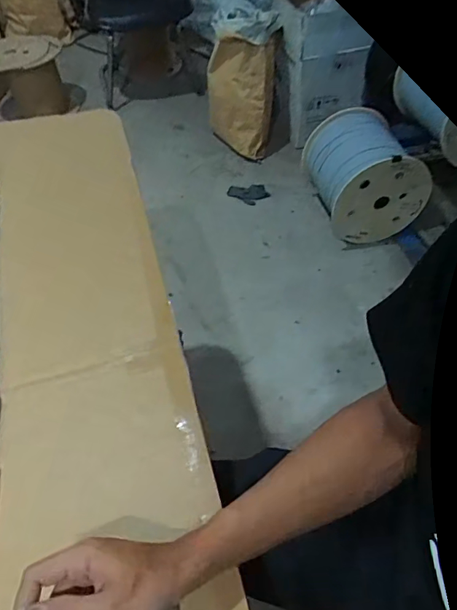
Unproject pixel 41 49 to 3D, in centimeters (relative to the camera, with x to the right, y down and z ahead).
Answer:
(-79.4, -108.5, 207.9)

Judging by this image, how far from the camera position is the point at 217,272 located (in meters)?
1.65

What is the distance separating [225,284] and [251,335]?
212 mm

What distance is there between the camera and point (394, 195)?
1635 mm

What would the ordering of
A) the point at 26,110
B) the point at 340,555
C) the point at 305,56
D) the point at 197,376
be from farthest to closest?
the point at 26,110, the point at 305,56, the point at 197,376, the point at 340,555

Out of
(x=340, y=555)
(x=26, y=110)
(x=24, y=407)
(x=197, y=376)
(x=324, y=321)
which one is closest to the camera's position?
(x=340, y=555)

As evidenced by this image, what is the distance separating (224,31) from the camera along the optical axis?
1880mm

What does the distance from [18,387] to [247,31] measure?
177.2cm

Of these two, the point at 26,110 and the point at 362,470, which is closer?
the point at 362,470

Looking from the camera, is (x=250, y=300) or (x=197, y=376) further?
(x=250, y=300)

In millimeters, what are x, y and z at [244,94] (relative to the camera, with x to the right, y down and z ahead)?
(65, -846, 1963)

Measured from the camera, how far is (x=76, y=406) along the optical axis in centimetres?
59.1

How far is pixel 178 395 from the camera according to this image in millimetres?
598

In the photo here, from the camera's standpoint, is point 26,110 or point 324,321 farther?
point 26,110

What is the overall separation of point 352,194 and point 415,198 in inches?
9.70

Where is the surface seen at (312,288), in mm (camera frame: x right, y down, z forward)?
(290, -57, 1683)

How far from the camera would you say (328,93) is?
2052 mm

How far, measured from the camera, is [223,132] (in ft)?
7.08

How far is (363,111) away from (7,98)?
1.67 m

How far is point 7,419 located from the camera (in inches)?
22.94

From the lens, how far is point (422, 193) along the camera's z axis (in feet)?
5.42

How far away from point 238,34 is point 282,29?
236mm

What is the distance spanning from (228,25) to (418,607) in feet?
6.54
